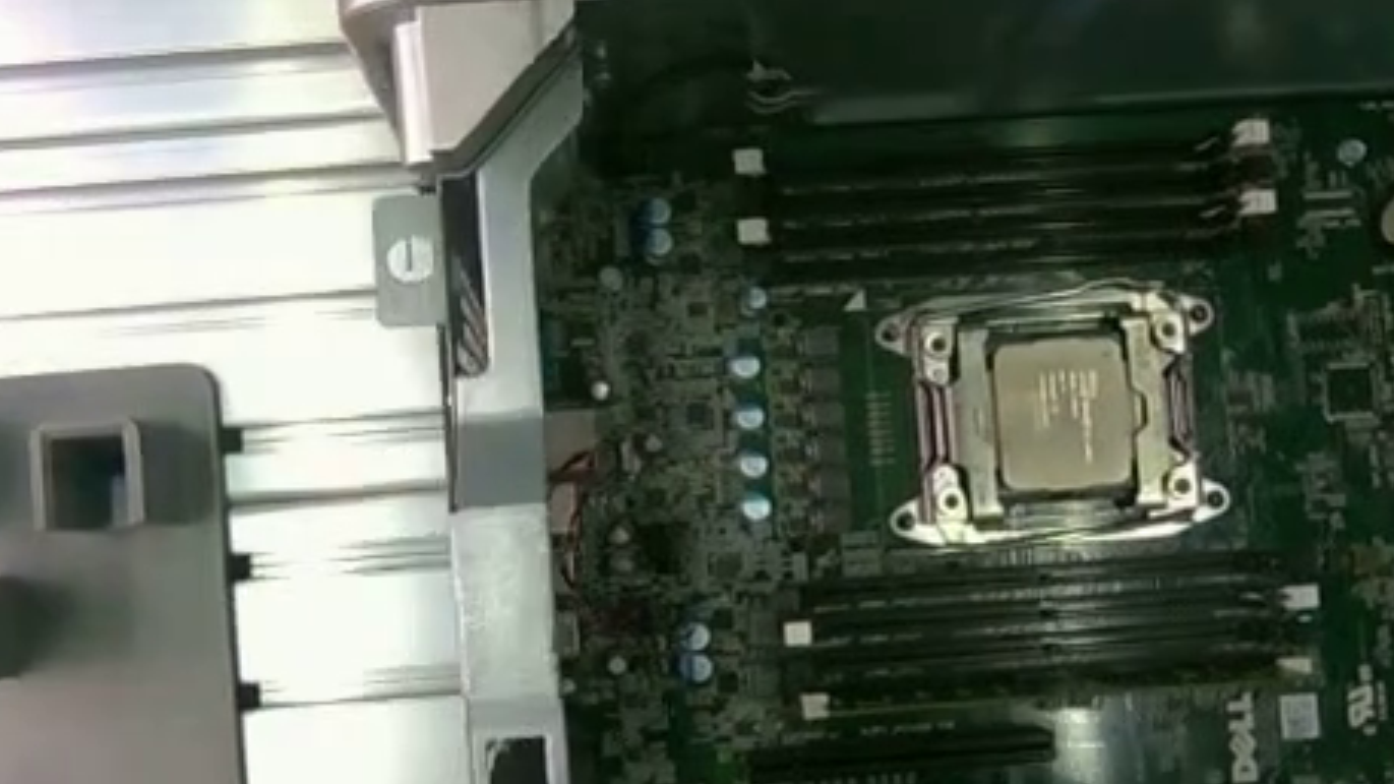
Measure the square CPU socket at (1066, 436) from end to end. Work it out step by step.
Actual size ≈ 4.7 cm
Opposite edges: (1058, 336), (1071, 495)
Size in pixels = √((1071 - 1058)² + (495 - 336)²) = 160 px
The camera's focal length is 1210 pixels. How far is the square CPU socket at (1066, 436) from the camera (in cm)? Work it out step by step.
Depth = focal length × actual size / size in pixels = 1210 × 4.7 / 160 = 35.5 cm
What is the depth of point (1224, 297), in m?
0.362
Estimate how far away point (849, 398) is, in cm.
36.0
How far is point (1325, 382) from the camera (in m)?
0.362
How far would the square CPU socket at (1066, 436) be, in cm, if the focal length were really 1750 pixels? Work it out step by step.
Depth = focal length × actual size / size in pixels = 1750 × 4.7 / 160 = 51.4 cm
